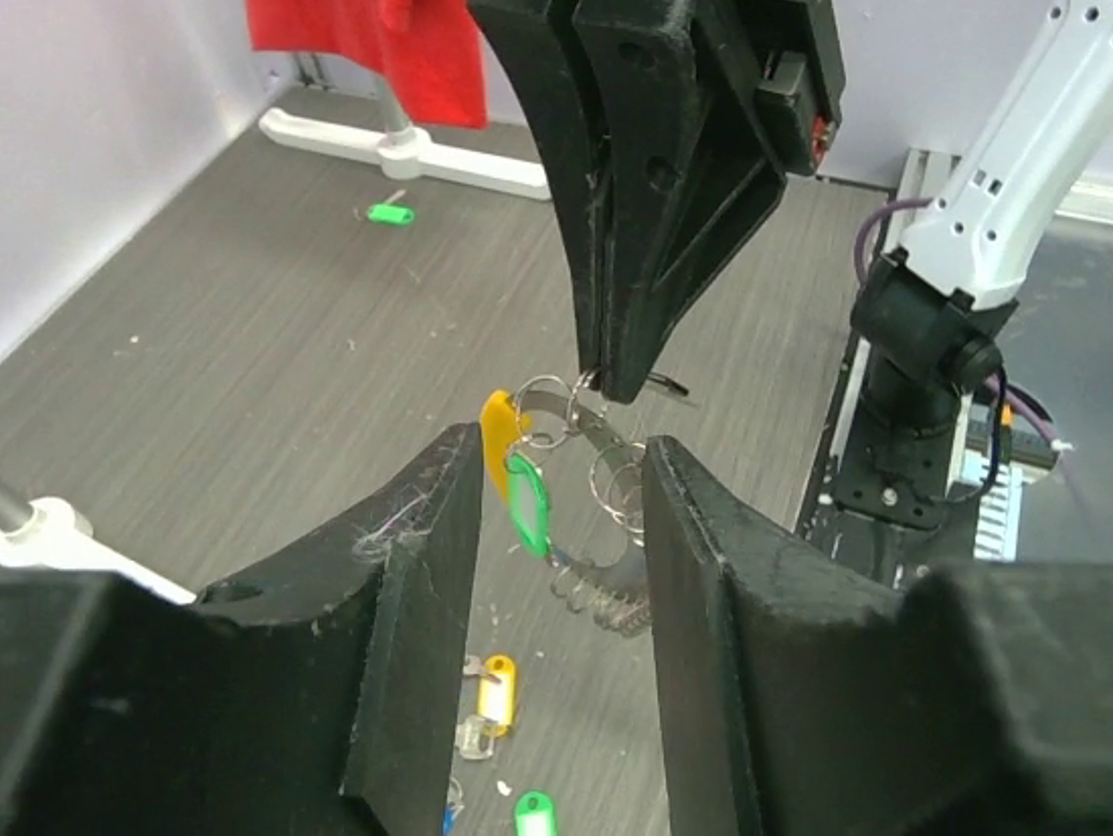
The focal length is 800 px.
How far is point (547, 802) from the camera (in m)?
0.45
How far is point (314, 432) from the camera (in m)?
0.63
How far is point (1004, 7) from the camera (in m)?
0.64
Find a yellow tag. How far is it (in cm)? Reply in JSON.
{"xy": [496, 705], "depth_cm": 48.3}
